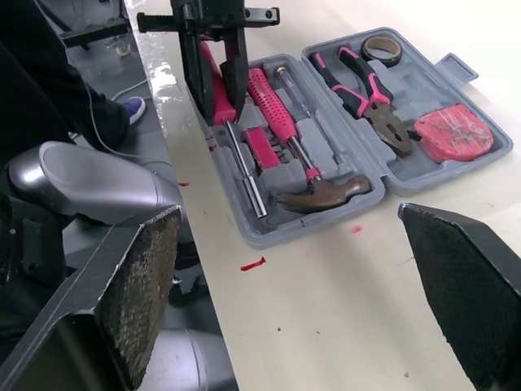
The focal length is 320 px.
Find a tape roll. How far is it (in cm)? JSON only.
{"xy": [384, 44], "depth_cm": 35.8}
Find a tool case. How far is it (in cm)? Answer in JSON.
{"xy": [346, 150], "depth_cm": 28.0}
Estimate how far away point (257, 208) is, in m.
0.25
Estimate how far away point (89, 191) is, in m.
0.38
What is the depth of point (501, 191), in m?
0.27
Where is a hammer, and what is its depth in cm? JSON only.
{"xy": [328, 195], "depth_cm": 25.1}
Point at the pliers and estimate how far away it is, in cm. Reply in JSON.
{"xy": [375, 107], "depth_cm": 30.4}
